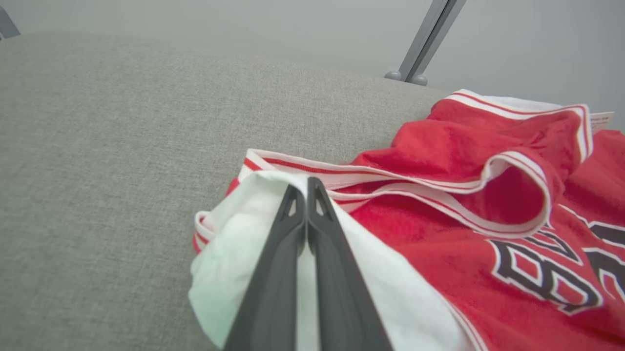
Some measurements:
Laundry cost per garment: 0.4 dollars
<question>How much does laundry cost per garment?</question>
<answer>Laundry costs 0.4 dollars per garment.</answer>
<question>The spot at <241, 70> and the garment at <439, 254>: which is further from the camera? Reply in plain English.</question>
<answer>Out of the spot at <241, 70> and the garment at <439, 254>, the one further from the camera is the spot at <241, 70>.</answer>
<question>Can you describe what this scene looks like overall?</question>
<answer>A red sports jersey with white trim and dark lettering lies crumpled on a grey, fabric-like surface. Dark gripper fingers reach in from the bottom of the view, over a white part of the cloth. Behind the surface is a plain pale background with a metal post near the top.</answer>
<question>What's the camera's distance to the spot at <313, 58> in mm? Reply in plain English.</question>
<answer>From the viewpoint of this photo, the spot at <313, 58> is 556 mm away.</answer>
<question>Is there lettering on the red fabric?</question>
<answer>Yes, the red fabric has dark letters outlined in white.</answer>
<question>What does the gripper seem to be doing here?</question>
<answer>It seems to be handling a crumpled jersey, perhaps to spread it out or fold it.</answer>
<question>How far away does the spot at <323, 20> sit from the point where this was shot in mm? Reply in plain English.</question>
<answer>The distance from the camera to the spot at <323, 20> comes out to 492 mm.</answer>
